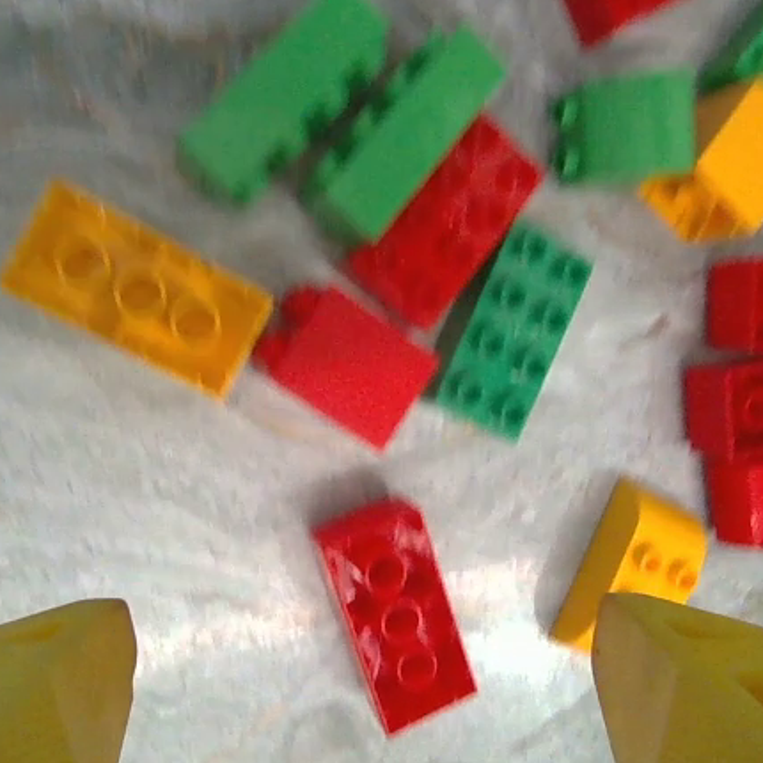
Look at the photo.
[request] To nest the orange brick located at (630,561) onto the red three-stud brick located at (394,613), which horizontal direction must the orange brick located at (630,561) move as the camera sees it: right or left?
[reply] left
[request] If the red three-stud brick located at (394,613) and the orange brick located at (630,561) exchange spots in this image, where does the red three-stud brick located at (394,613) sit relative to the orange brick located at (630,561), right or left?
[reply] right
